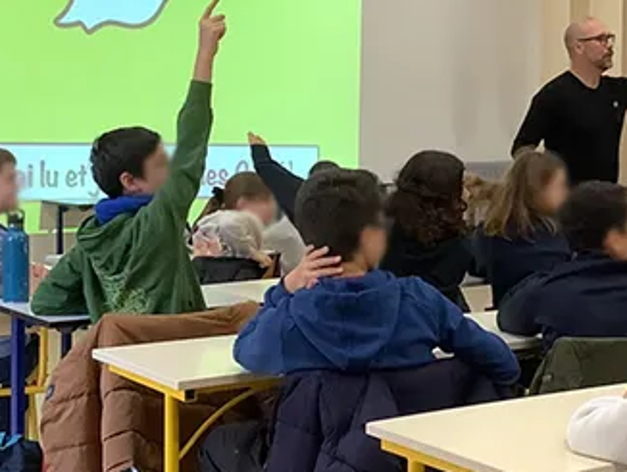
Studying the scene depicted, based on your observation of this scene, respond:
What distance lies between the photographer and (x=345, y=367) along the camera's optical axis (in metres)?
2.40

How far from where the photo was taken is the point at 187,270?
3.42 metres

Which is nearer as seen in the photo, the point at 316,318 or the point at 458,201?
the point at 316,318

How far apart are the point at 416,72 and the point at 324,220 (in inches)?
224

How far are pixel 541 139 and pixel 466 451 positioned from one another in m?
2.70

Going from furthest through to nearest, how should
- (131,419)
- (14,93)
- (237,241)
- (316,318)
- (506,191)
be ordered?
(14,93) > (237,241) > (506,191) > (131,419) > (316,318)

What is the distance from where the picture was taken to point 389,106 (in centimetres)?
802

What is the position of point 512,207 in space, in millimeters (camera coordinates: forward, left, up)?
(3586, -540, 78)

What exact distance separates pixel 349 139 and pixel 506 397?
533 cm

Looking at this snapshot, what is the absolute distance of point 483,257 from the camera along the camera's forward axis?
3681 mm

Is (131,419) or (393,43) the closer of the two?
(131,419)

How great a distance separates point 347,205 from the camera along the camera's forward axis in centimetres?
254

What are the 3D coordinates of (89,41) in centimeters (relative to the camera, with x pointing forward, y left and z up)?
(699, 116, 101)

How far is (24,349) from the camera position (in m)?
3.76

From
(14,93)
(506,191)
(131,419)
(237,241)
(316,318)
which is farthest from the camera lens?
(14,93)

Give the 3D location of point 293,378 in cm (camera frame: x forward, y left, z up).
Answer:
(246, 4, -26)

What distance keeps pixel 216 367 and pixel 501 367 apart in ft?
1.89

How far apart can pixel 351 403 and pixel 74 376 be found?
33.9 inches

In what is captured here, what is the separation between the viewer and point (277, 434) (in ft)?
8.05

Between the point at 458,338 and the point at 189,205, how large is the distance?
3.30ft

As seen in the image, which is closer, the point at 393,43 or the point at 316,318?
the point at 316,318

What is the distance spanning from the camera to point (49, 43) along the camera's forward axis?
6.90 meters

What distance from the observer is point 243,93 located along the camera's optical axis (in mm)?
7410
